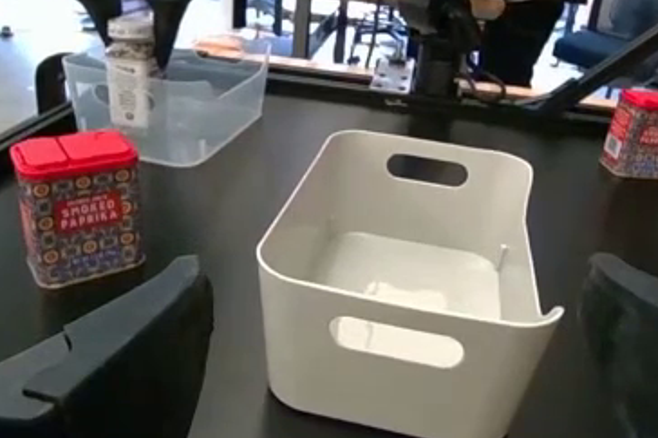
gripper approach offset of the white handled bin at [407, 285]: 283 millimeters
fingertips to the red tin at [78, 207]: 318 millimeters
end effector lateral offset to the white handled bin: Right 37 millimeters
